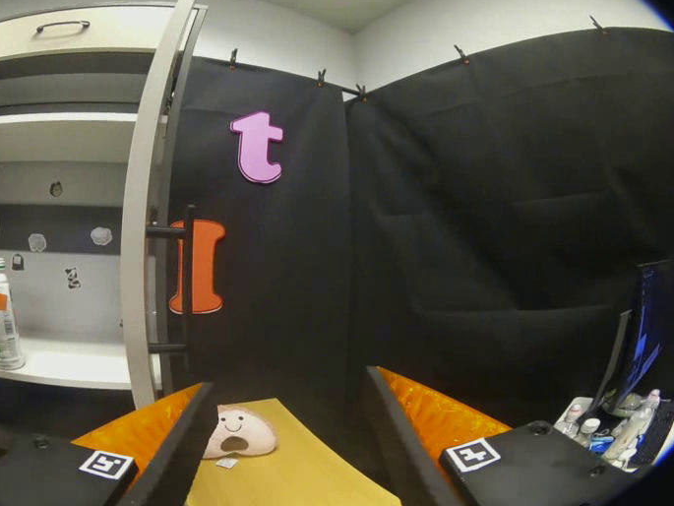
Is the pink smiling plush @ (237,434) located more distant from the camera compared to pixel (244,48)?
no
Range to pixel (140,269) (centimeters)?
approx. 17.4 centimeters
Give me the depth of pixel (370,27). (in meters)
approx. 1.873 meters
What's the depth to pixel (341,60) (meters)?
approx. 1.958 meters
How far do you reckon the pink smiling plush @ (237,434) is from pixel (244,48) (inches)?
approx. 84.8 inches
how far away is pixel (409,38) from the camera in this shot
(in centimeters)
approx. 162.0 centimeters
